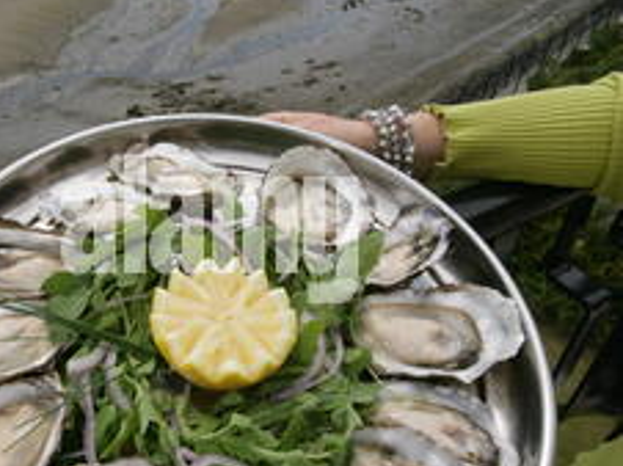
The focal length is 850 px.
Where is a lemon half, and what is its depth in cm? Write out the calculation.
Position in the image: (221, 326)
Endpoints: (152, 312), (296, 337)
Apparent size = √((296 - 152)² + (337 - 312)²) = 146 px
True size ≈ 7.0 cm
Distance from the camera = focal length · true size / apparent size = 850 · 7.0 / 146 = 40.8 cm
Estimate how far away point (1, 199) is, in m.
0.486
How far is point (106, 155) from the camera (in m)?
0.518
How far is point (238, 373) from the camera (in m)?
0.400
